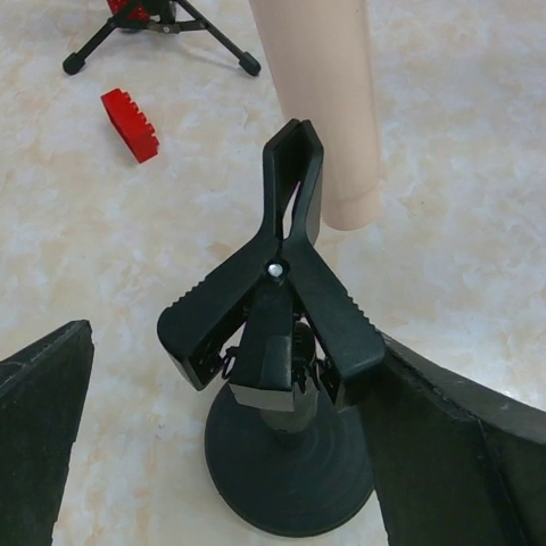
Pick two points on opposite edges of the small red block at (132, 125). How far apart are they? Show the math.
Actual size ~ 6.9 cm
Endpoints: (109, 92), (153, 156)
Size in pixels = sqrt((153 - 109)**2 + (156 - 92)**2) = 78 px
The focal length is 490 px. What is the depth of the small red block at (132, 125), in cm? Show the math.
Distance = focal length * actual size / size in pixels = 490 * 6.9 / 78 = 43.3 cm
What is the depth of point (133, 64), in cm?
49.9
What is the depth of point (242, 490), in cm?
29.9
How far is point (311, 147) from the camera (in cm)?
13.5
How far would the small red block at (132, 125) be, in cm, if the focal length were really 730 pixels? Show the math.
Distance = focal length * actual size / size in pixels = 730 * 6.9 / 78 = 64.6 cm
